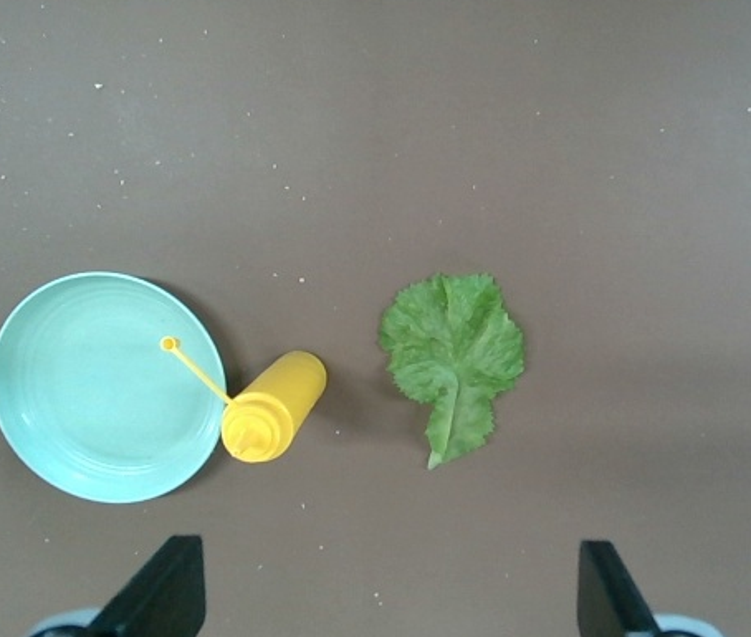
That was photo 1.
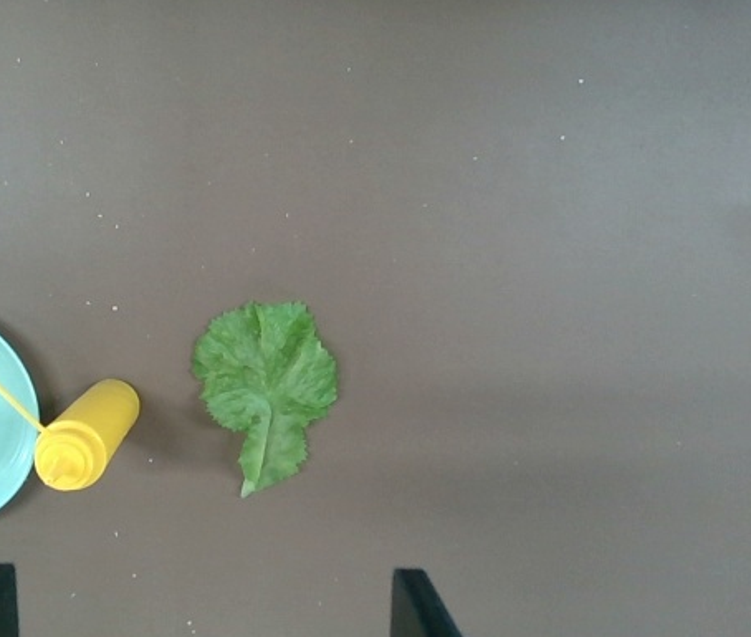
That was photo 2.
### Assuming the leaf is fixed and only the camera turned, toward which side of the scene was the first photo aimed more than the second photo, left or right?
left

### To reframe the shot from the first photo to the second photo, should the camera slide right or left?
right

